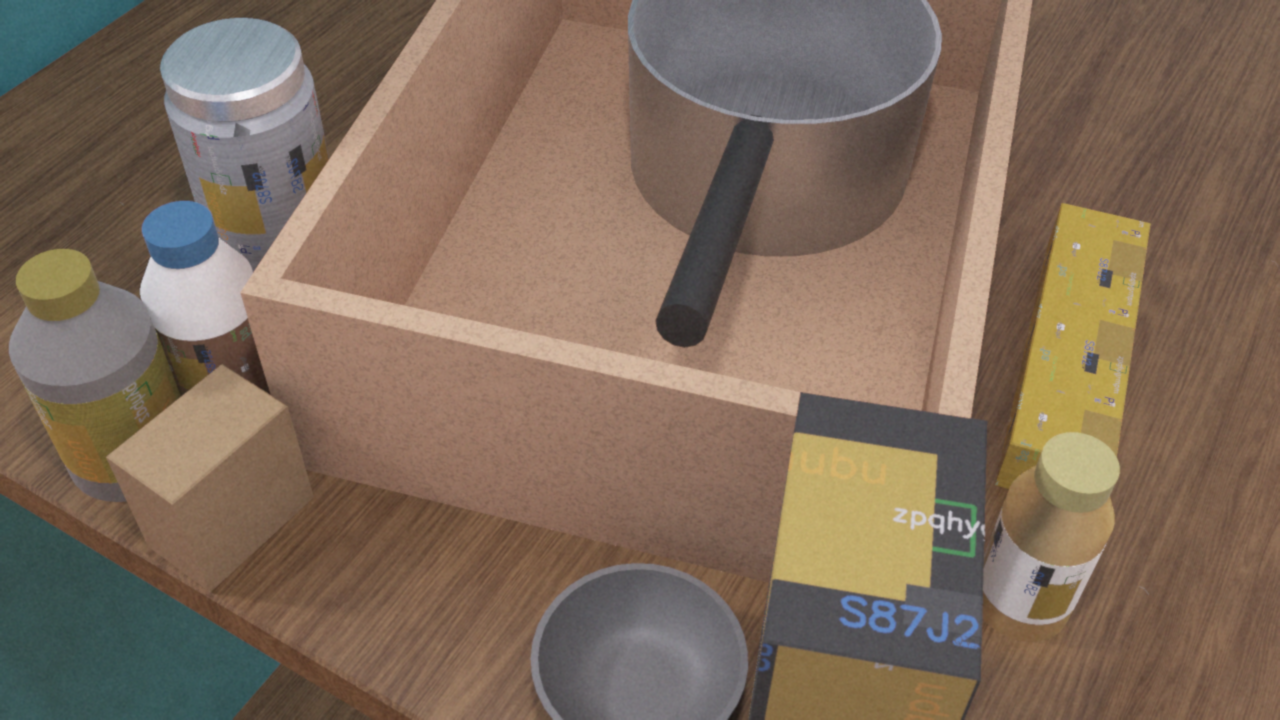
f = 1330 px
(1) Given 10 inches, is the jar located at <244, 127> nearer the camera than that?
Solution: nope
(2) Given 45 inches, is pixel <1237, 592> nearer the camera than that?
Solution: nope
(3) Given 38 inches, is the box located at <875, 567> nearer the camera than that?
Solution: yep
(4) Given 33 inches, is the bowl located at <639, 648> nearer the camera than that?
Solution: yep
